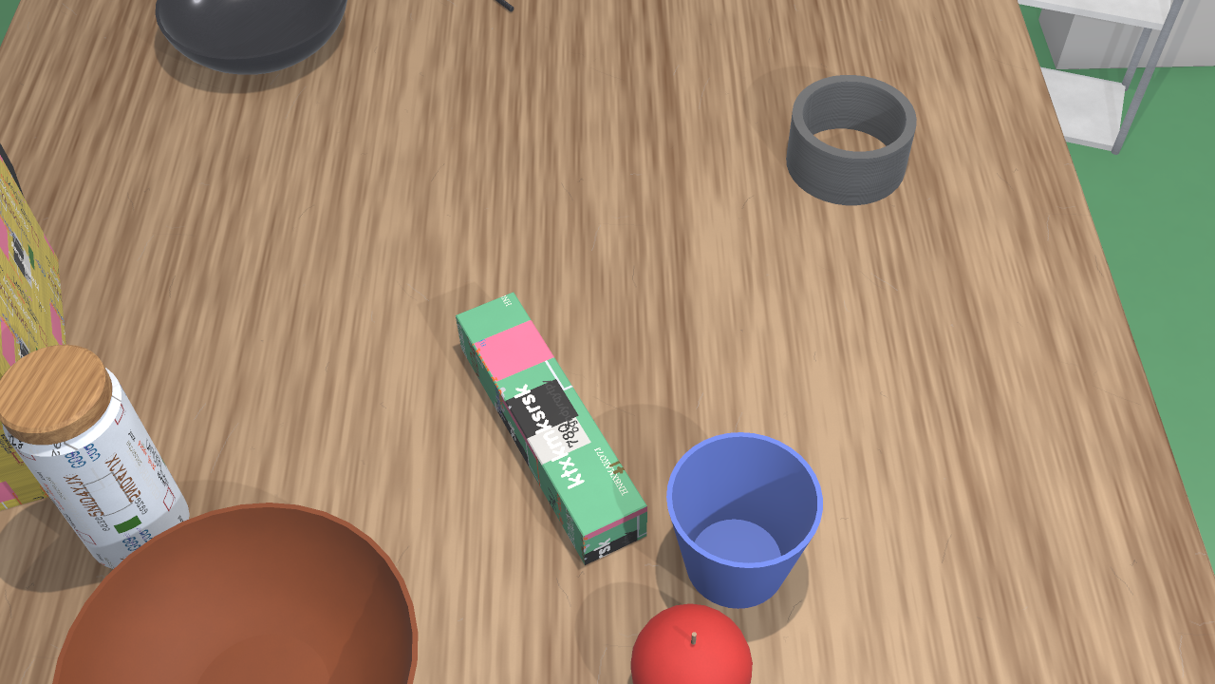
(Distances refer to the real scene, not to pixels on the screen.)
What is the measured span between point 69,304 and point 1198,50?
1.874 meters

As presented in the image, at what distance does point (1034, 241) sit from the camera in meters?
0.903

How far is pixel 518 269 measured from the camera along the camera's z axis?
896mm

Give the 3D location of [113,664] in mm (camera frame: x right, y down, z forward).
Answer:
(-273, 178, 688)

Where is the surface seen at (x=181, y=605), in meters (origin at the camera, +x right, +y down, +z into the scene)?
(-0.246, 0.152, 0.718)

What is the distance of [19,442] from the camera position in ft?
2.126

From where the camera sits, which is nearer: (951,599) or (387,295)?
(951,599)

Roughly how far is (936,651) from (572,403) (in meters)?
0.260

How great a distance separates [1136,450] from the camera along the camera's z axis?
793mm

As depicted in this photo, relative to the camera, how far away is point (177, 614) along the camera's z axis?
0.716 metres

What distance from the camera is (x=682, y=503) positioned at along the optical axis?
0.718m

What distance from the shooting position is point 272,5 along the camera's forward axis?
3.538 feet

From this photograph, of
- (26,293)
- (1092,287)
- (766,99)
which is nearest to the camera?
(26,293)

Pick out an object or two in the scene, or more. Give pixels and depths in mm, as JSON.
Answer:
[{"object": "bowl", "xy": [249, 31], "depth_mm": 1058}]

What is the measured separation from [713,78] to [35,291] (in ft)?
1.760

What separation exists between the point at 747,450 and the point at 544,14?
0.510 metres

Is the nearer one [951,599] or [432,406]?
[951,599]

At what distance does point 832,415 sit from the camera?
2.669ft
